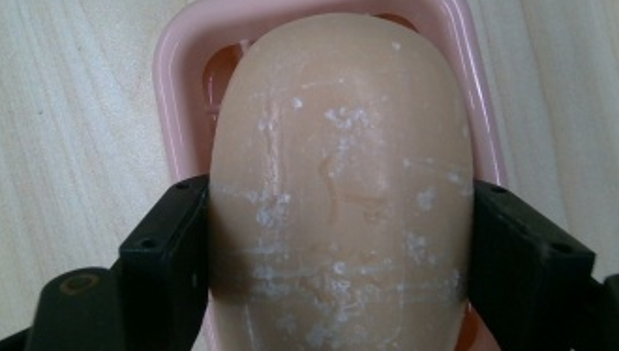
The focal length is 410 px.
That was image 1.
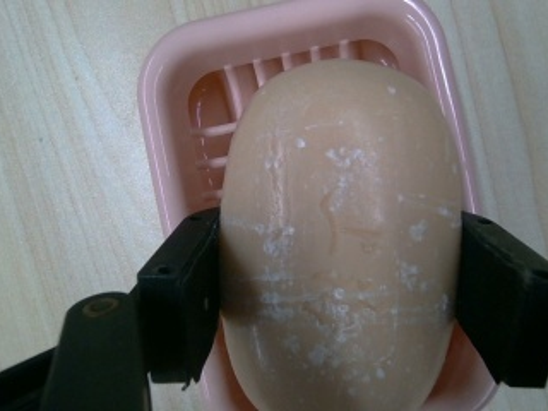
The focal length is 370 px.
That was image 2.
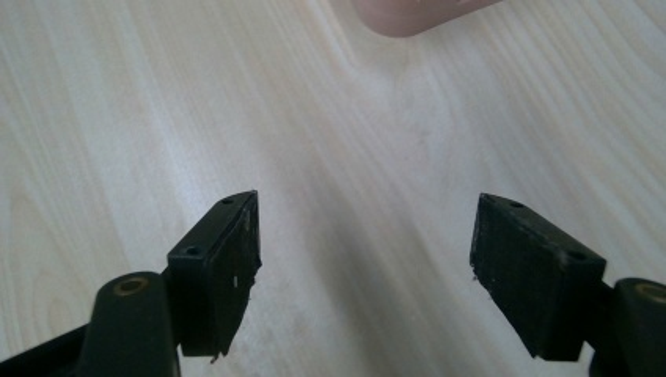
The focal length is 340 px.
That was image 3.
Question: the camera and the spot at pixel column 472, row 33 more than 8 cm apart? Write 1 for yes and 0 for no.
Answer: 1

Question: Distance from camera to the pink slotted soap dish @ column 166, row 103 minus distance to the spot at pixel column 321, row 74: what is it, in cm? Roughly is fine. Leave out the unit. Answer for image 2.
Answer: 3

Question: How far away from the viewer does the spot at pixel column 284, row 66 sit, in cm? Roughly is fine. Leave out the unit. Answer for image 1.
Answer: 7

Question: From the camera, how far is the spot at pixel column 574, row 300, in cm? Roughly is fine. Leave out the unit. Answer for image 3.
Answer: 6

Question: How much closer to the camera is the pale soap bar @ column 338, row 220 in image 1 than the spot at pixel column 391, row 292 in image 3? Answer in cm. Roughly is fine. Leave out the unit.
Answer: 7

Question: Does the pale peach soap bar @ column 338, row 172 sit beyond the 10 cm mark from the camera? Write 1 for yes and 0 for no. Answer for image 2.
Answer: 0

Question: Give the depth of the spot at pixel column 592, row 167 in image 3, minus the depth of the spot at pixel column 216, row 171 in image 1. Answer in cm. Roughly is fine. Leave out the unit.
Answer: 6

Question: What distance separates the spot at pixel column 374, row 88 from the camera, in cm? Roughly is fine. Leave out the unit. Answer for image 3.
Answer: 15

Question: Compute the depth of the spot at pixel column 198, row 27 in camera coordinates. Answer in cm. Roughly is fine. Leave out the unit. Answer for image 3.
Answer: 16

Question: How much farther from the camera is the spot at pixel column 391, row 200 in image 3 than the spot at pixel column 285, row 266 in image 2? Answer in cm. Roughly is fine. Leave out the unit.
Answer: 7

